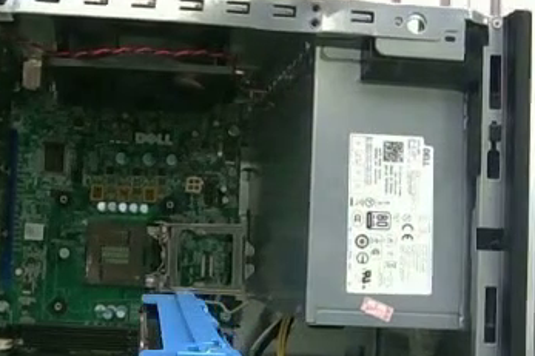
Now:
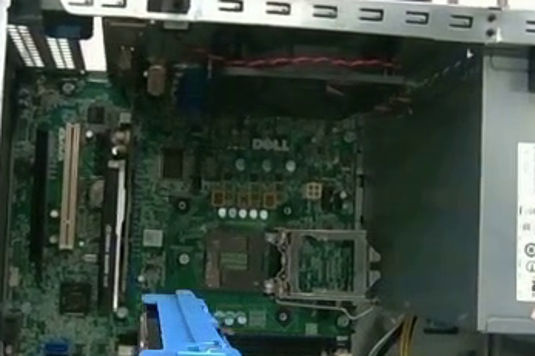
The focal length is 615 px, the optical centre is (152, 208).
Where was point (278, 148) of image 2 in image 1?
[161, 142]
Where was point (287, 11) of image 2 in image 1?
[105, 1]
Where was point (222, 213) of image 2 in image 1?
[102, 207]
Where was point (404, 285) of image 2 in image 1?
[268, 279]
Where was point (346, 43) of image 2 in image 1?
[174, 34]
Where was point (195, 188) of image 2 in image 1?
[76, 182]
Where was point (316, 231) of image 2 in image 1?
[197, 225]
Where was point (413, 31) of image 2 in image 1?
[235, 21]
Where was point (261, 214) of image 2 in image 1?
[141, 209]
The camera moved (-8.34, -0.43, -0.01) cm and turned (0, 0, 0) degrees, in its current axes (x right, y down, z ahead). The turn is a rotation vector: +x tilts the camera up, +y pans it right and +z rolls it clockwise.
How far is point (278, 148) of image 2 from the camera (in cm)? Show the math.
Match in image 1: (161, 142)
Lens distortion: small
With the camera's turn undone = (161, 142) rotated by (0, 0, 0) degrees = (161, 142)
Shift in x = 161 − 278 = -117 px
Pixels from centre = 161 − 152 = 9 px
Depth = (focal length × move right − pixels from centre × move ahead) / shift = (615 × (-8.34) − 9 × (-0.01)) / (-117) = (-5129.1 − (-0.09)) / (-117) = -5129.01 / (-117) = 43.8 cm
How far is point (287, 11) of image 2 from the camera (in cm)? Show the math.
Match in image 1: (105, 1)
Lens distortion: small
With the camera's turn undone = (105, 1) rotated by (0, 0, 0) degrees = (105, 1)
Shift in x = 105 − 287 = -182 px
Pixels from centre = 105 − 152 = -47 px
Depth = (focal length × move right − pixels from centre × move ahead) / shift = (615 × (-8.34) − (-47) × (-0.01)) / (-182) = (-5129.1 − 0.47) / (-182) = -5129.57 / (-182) = 28.2 cm
